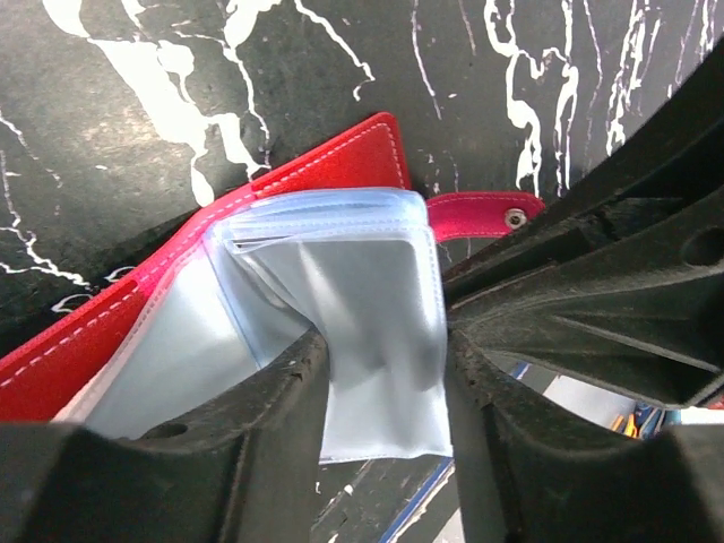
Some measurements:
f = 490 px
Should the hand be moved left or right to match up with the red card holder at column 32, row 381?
Going by the photo, left.
